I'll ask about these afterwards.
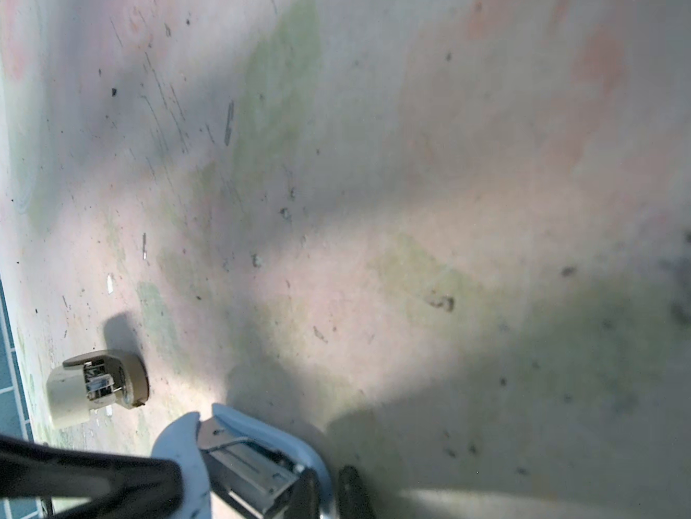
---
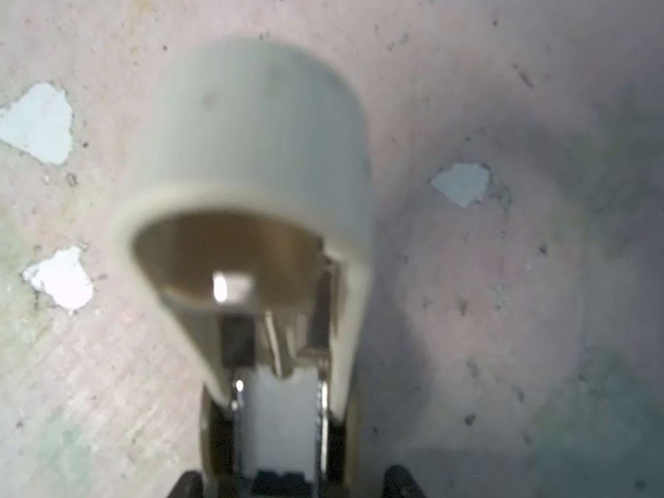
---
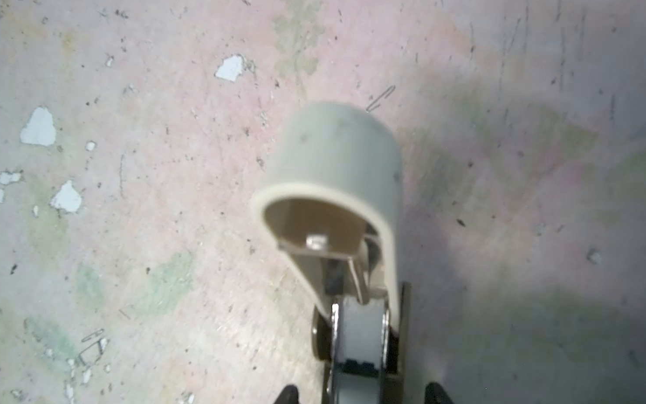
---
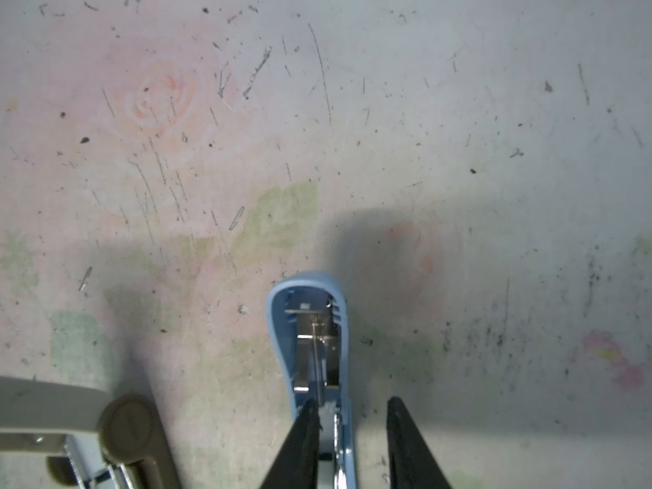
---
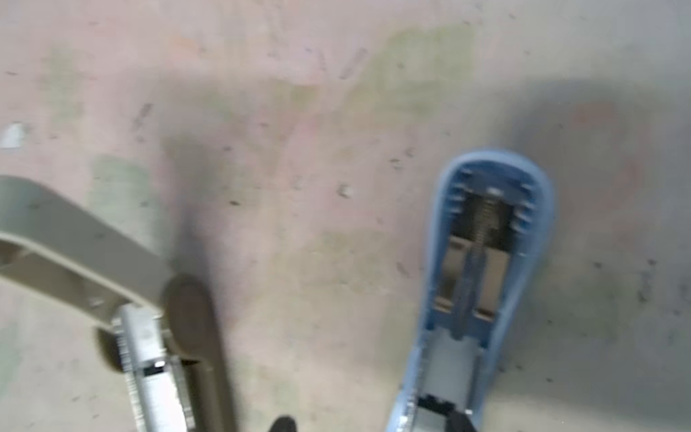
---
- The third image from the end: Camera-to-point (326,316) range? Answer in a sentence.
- Seen from the camera, point (326,316) lies at a depth of 0.084 m.
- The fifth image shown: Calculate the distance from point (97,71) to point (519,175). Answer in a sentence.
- The segment joining point (97,71) and point (519,175) has a length of 0.167 m.
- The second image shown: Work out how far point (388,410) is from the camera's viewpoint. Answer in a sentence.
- The camera sees point (388,410) at a depth of 0.100 m.
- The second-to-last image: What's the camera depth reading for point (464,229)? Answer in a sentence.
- The range from the camera to point (464,229) is 0.120 m.
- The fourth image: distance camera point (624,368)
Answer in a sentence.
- Seen from the camera, point (624,368) lies at a depth of 0.101 m.
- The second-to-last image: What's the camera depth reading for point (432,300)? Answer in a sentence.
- Point (432,300) is at a depth of 0.119 m.
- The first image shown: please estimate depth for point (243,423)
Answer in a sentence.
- The depth of point (243,423) is 0.108 m.
